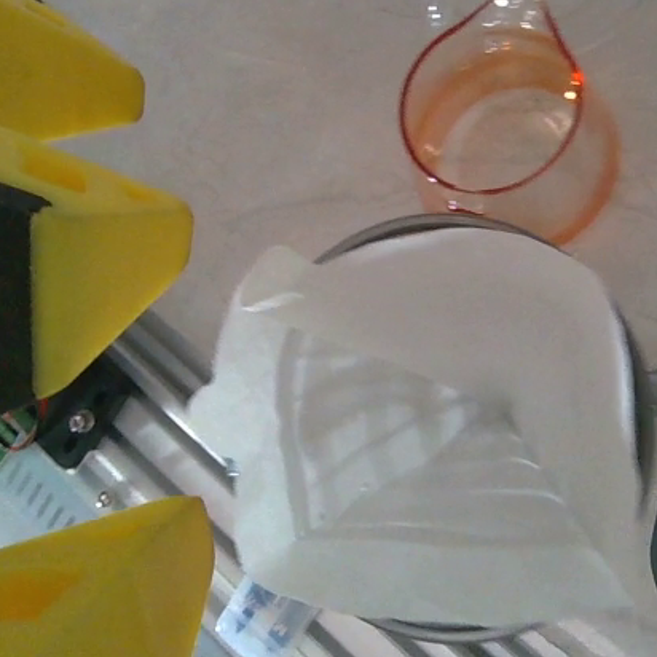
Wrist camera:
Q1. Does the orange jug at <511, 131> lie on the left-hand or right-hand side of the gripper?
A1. right

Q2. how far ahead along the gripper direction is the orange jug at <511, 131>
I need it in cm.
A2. 27.3

